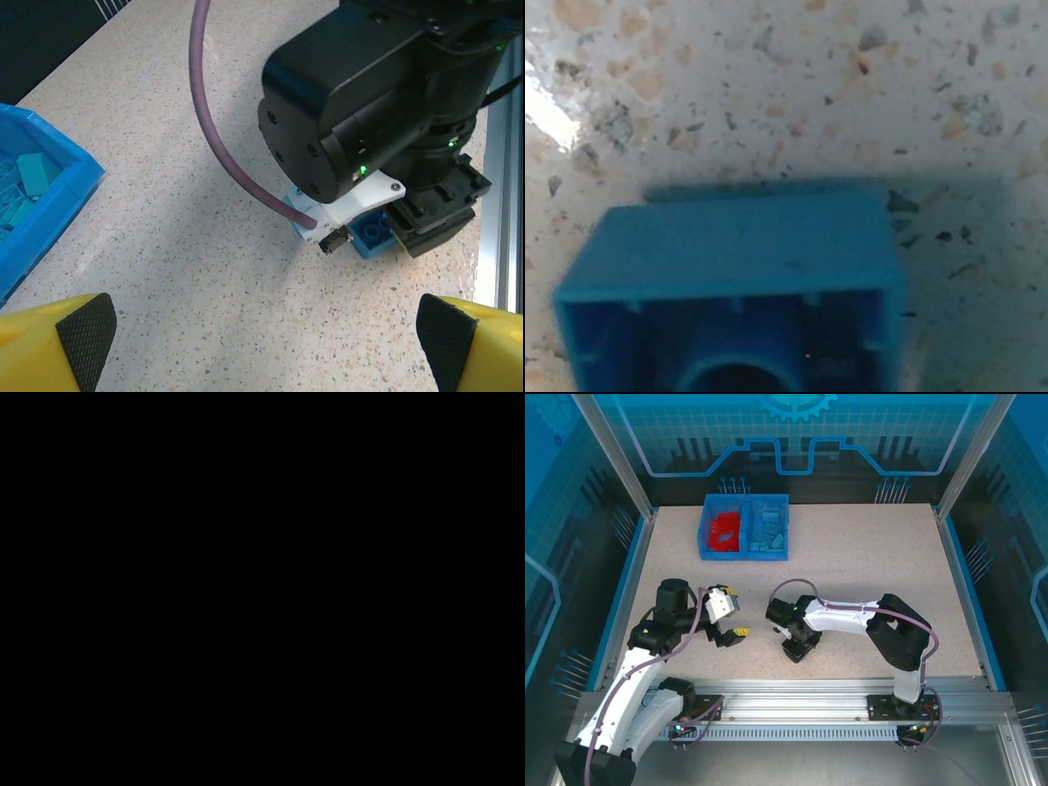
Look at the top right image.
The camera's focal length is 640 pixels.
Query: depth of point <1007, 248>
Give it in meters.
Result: 0.080 meters
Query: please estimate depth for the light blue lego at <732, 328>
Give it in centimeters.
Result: 6.3 centimeters
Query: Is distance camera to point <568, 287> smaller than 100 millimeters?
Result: yes
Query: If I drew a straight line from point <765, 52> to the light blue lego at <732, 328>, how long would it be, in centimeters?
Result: 3.0 centimeters
